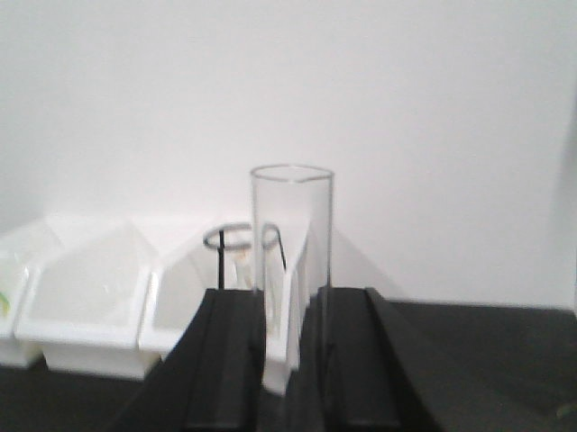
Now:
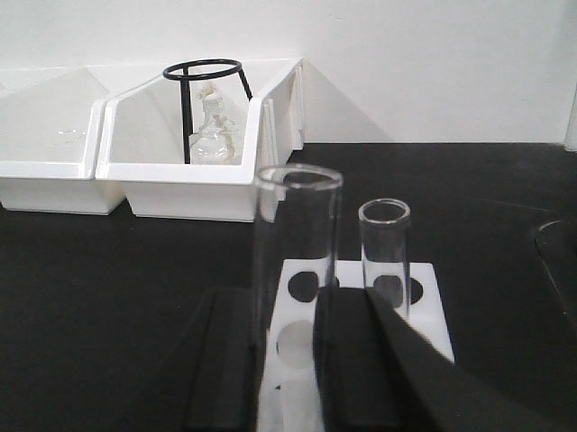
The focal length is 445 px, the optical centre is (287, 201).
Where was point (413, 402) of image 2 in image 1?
on the gripper
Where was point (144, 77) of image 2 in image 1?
[183, 233]
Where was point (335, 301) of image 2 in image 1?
on the gripper
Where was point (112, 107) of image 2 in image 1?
[157, 273]
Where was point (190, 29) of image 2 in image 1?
[228, 194]
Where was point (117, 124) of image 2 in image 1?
[161, 290]
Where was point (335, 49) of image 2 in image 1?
[355, 216]
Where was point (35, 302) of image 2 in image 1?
out of view
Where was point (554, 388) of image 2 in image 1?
out of view
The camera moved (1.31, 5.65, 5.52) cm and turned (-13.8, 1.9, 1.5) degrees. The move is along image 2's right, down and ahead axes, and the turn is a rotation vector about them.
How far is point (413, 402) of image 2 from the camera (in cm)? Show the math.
In image 1: it moves with the camera, so can't triangulate
Estimated depth ≈ 6.7 cm
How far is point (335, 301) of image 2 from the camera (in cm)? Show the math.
In image 1: it moves with the camera, so can't triangulate
Estimated depth ≈ 10.1 cm
